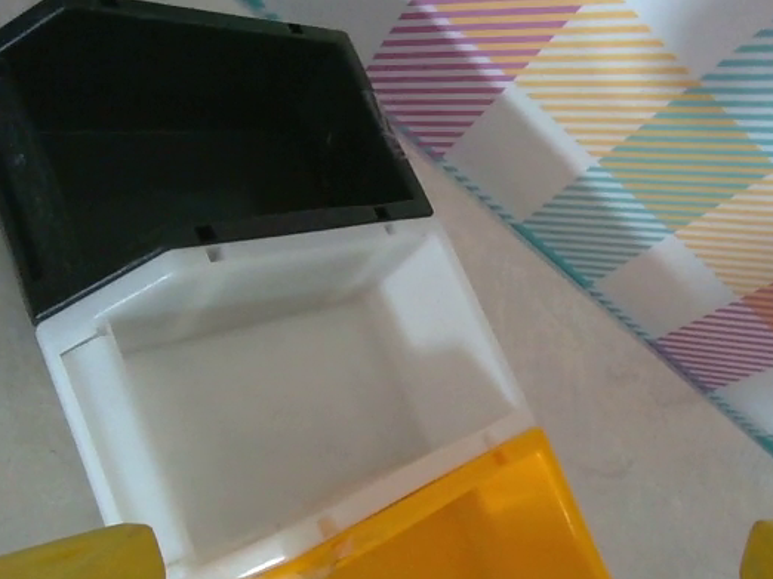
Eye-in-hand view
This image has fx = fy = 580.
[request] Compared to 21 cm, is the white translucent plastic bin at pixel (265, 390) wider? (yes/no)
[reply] No
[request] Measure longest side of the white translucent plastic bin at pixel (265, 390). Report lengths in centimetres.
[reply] 18.4 cm
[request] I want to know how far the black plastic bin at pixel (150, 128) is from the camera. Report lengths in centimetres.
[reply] 31.3 cm
